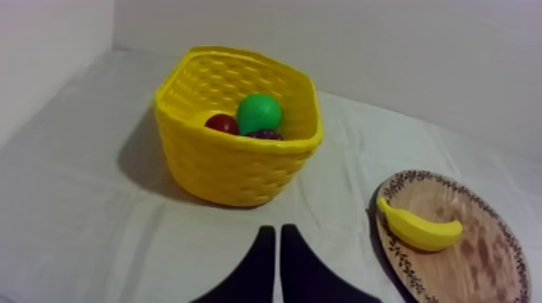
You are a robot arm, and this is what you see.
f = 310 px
I'd like the distance from the camera to the spot at pixel <179, 205>. -> 347 millimeters.
Does the gap between the lens and the yellow basket located at <233, 169> exceed 400 millimeters? -> Nope.
Which is farther from the spot the photo was taken from, the spot at pixel <223, 218> or the spot at pixel <339, 158>? -> The spot at pixel <339, 158>.
What's the spatial distance between the yellow basket located at <233, 169> and the spot at pixel <223, 218>? -> 74 millimeters.
The spot at pixel <501, 234> or the spot at pixel <202, 214>: which one is nearer the camera? -> The spot at pixel <202, 214>.
